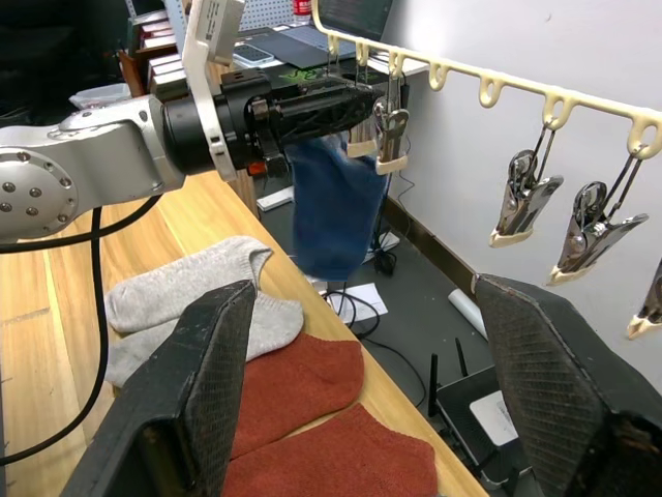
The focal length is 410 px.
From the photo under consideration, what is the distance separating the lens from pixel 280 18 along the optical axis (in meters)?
1.25

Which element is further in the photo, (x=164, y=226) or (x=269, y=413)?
(x=164, y=226)

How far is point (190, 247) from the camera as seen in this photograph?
0.48m

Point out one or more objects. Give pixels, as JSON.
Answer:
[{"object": "blue sock", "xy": [328, 202]}]

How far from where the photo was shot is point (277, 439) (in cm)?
31.2

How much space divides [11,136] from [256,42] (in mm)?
1046

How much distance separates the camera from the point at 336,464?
0.30 m

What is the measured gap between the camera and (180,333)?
0.245ft

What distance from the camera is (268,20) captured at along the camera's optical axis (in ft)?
4.07

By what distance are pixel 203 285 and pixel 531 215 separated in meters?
0.33

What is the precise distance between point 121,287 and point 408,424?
1.007ft

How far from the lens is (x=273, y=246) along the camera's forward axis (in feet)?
1.58

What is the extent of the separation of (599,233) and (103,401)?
1.231 feet

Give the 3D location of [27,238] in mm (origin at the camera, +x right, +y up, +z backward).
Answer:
(-173, 3, -226)

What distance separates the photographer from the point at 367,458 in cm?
29.9

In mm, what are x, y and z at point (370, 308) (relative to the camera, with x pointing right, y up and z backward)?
(121, -196, -1255)

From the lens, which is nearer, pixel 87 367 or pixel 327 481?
pixel 327 481

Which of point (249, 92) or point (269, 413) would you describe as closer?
point (249, 92)
